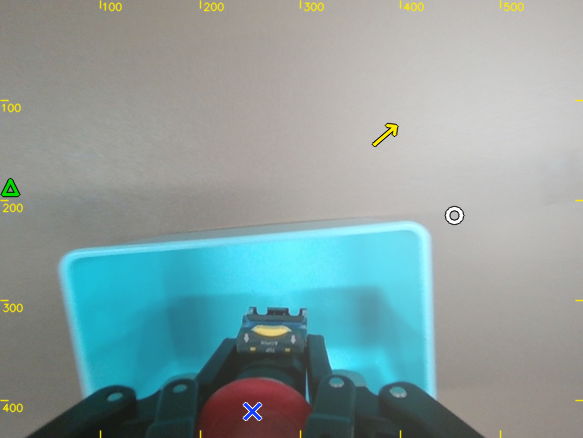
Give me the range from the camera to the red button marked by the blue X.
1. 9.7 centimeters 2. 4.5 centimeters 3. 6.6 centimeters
1.
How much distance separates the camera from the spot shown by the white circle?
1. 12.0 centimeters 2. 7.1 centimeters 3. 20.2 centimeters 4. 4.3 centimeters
3.
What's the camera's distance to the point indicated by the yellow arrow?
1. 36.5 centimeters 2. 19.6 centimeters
2.
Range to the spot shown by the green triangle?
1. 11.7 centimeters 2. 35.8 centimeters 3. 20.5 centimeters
3.
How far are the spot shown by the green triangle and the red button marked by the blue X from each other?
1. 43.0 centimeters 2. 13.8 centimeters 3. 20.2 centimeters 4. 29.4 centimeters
3.
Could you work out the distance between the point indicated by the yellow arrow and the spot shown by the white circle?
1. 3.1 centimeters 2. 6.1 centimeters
2.
